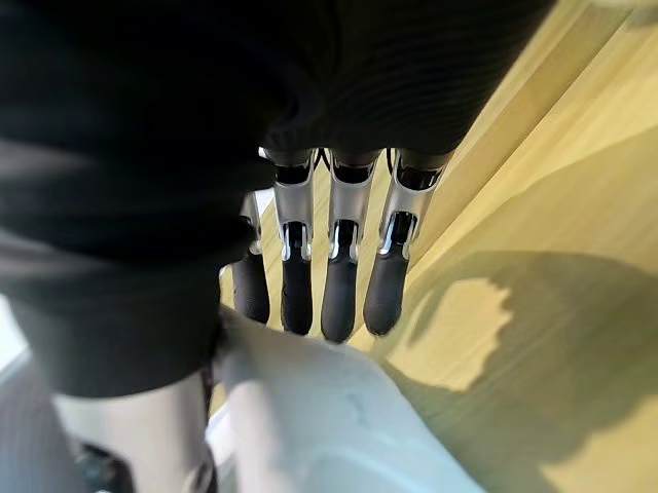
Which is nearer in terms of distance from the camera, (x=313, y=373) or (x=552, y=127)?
(x=313, y=373)

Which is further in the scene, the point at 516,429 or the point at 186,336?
the point at 516,429

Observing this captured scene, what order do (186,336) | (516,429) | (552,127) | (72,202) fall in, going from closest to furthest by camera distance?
(72,202) → (186,336) → (516,429) → (552,127)

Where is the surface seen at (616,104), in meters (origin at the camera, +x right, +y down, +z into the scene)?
(0.100, -0.052, 0.102)

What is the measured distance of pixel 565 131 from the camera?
0.375ft

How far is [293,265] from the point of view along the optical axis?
12.9cm

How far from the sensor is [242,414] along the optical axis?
0.216ft

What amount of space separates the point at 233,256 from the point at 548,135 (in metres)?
0.131

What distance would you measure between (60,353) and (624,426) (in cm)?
11.6

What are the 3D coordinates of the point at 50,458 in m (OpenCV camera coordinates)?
(-0.103, 0.077, 0.116)

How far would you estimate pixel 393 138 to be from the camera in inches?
2.86

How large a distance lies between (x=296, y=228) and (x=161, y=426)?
8.6cm

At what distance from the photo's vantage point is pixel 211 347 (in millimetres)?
69

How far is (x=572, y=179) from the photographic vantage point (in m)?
0.104

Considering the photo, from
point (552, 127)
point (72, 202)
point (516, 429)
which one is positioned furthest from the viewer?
point (552, 127)

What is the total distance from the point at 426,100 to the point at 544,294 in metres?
0.072

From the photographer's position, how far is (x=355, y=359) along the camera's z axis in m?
0.088

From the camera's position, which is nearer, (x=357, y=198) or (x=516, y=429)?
(x=516, y=429)

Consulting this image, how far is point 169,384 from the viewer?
61mm

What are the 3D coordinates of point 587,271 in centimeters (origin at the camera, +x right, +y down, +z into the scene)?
(7.6, 0.4, 8.7)

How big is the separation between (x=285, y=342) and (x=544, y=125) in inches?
5.19

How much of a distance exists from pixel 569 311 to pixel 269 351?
0.084 m

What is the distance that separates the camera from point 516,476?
0.257 feet
